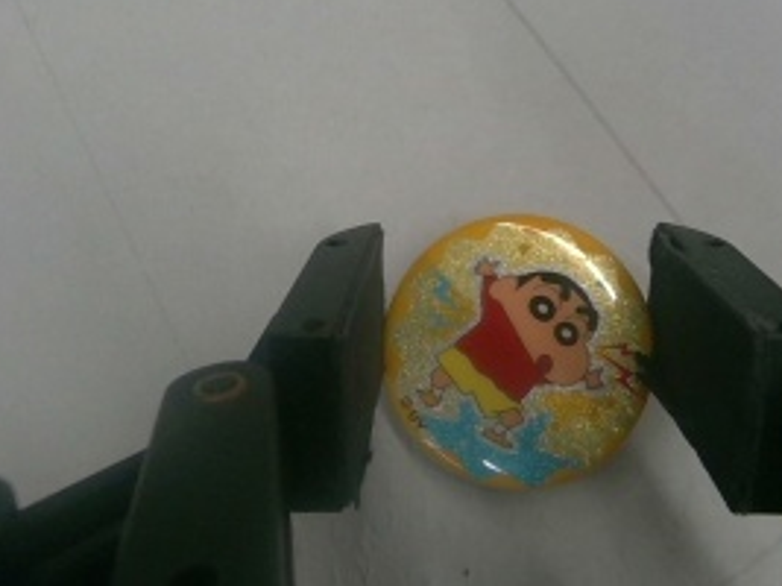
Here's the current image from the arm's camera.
1. Would a 0.6 in slot accommodate the round yellow glittery badge widthwise? Answer yes or no.
No
2. From the camera, how far is the round yellow glittery badge? No need to be exact.
3 in
